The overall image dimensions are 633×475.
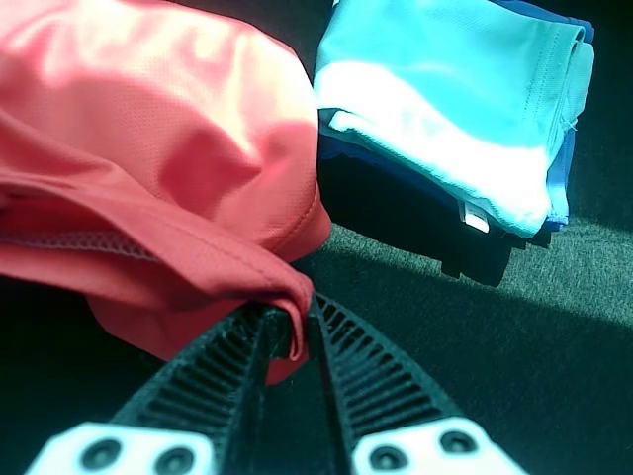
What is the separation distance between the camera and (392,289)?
264 mm

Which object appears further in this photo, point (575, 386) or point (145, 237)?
point (575, 386)

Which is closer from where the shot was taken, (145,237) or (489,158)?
(145,237)

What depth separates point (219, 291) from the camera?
0.12 meters

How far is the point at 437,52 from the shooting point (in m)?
0.26

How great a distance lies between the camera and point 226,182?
0.16 m

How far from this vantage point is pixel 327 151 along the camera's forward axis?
24.9cm

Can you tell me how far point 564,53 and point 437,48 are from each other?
8.5 cm

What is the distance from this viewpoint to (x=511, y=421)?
275 millimetres

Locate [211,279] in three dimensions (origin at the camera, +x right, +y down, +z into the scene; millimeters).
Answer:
(-27, 13, 121)

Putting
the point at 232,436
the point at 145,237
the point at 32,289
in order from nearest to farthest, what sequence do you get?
the point at 232,436
the point at 145,237
the point at 32,289

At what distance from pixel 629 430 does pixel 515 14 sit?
0.947 ft

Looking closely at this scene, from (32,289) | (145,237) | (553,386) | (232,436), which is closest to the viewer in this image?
(232,436)

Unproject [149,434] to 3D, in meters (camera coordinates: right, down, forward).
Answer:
(-0.027, 0.034, 0.075)

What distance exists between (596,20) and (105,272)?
435 millimetres

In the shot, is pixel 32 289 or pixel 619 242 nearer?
pixel 32 289

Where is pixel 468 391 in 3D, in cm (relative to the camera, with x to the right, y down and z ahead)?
(9.3, 9.5, 26.9)

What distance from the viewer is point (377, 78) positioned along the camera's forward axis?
0.788 ft

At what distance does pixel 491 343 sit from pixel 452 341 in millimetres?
28

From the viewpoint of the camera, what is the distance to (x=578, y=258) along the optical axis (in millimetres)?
320

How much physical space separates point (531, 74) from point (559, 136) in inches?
1.64

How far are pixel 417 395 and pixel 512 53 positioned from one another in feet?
0.83

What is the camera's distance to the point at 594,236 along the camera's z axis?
0.33 meters
